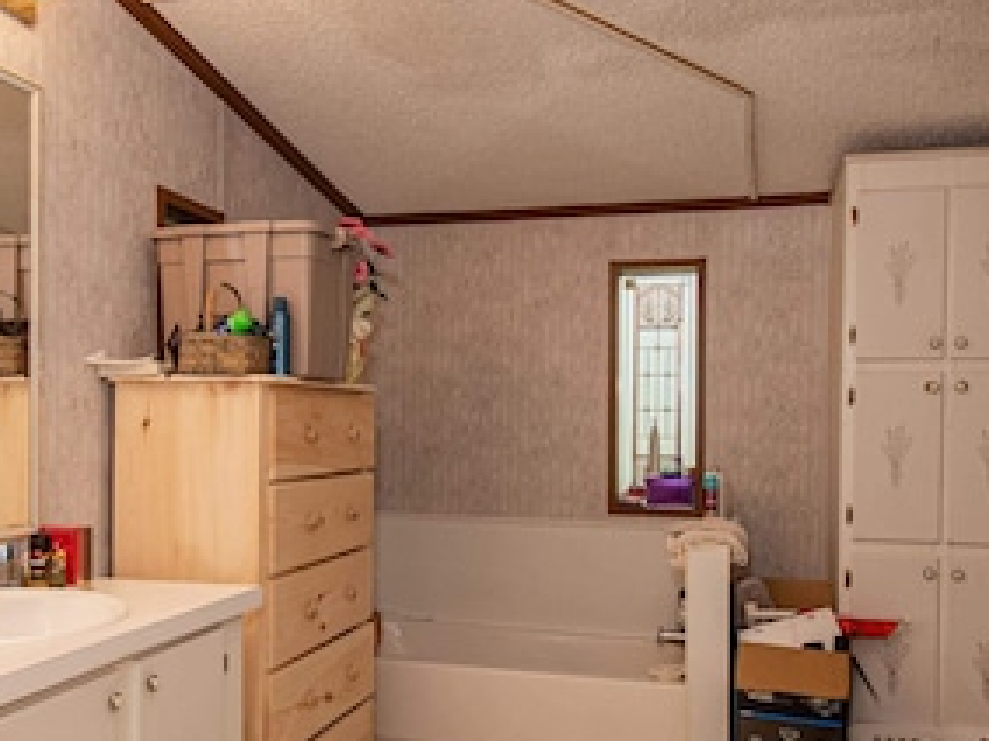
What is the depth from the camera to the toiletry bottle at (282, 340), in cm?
265.8
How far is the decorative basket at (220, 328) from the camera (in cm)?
254.3
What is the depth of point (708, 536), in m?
3.371
